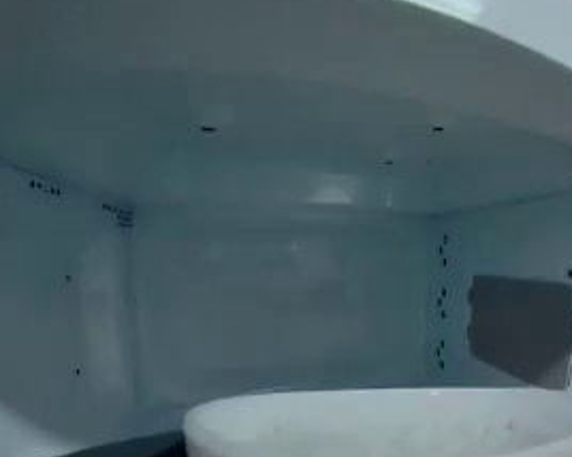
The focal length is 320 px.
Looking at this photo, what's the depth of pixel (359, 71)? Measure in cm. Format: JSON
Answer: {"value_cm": 7.5}
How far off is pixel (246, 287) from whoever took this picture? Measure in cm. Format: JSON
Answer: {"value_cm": 30.1}
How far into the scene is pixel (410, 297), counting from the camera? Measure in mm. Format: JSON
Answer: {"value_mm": 320}
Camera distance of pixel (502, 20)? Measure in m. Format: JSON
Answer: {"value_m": 0.048}
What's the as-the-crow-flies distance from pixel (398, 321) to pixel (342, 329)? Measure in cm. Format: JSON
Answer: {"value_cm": 6.3}
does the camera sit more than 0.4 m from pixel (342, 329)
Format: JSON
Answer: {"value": false}
